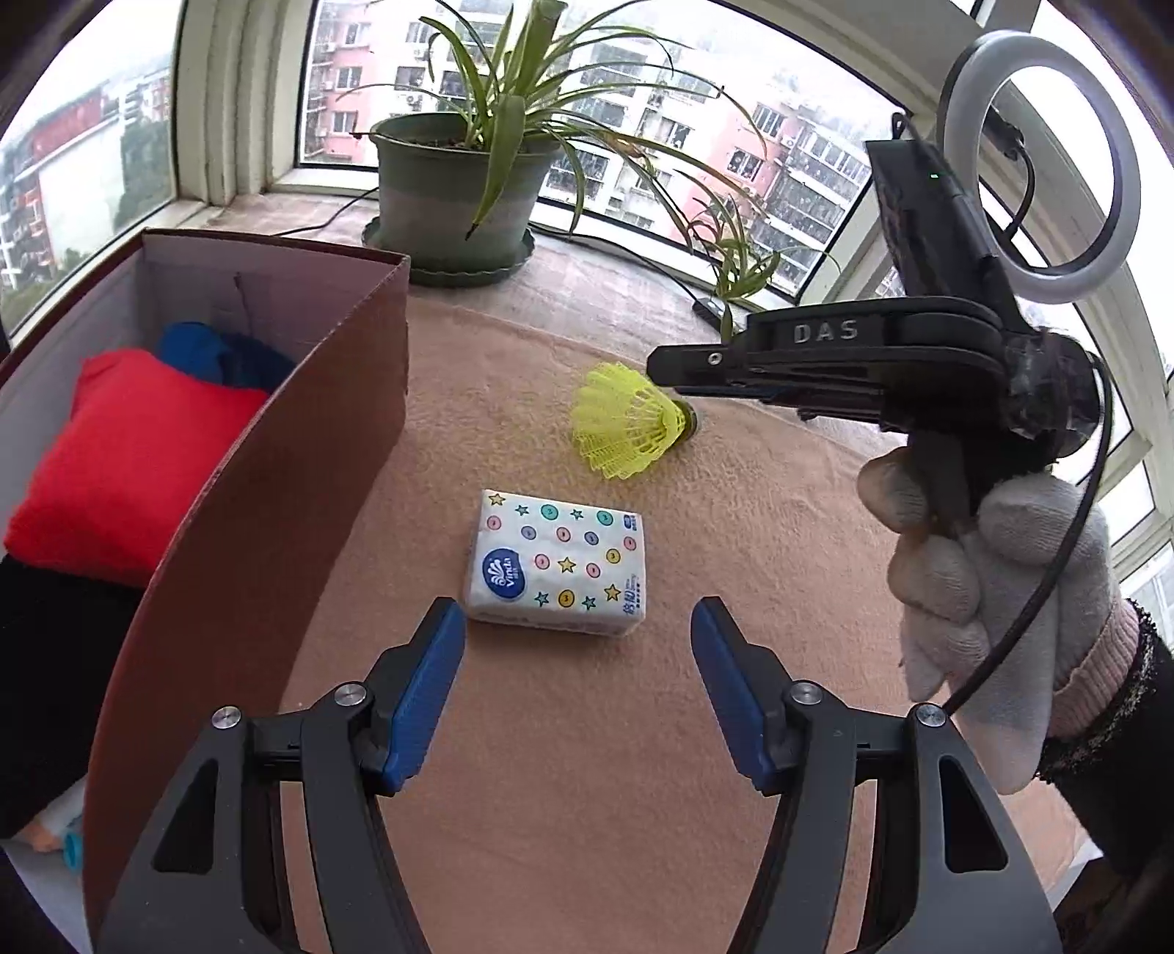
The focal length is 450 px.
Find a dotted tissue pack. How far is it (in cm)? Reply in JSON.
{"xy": [552, 564], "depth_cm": 17.7}
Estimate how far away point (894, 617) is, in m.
0.255
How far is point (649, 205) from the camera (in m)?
0.404
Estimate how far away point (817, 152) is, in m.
0.313
